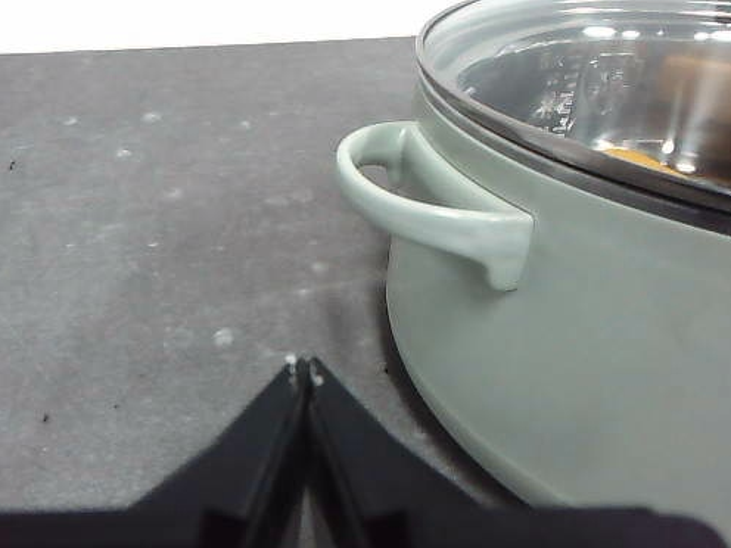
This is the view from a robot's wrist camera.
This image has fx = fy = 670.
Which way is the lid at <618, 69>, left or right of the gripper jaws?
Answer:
right
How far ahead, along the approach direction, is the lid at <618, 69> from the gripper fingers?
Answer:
21.4 cm
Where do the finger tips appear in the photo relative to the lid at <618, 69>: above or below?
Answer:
below
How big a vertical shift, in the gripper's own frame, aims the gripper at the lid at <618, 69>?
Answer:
3.8 cm up
